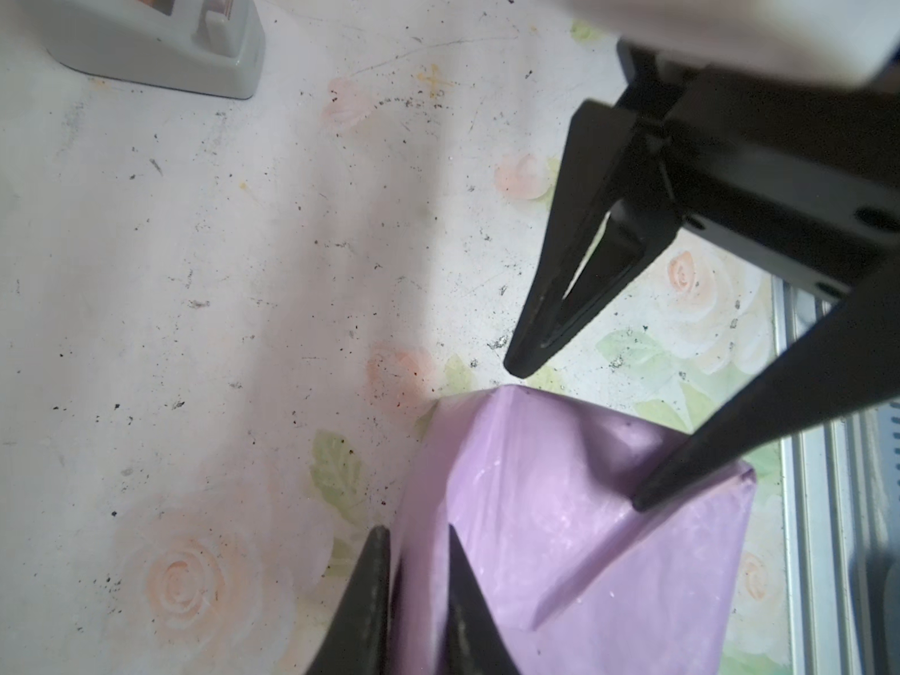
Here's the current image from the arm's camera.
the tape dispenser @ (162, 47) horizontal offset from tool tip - left: 13.7 centimetres
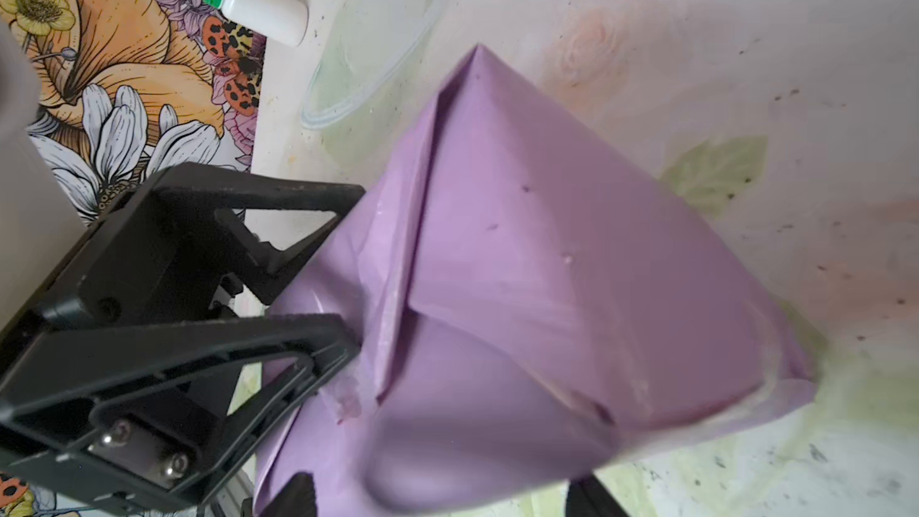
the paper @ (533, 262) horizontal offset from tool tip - right: 1.7 centimetres
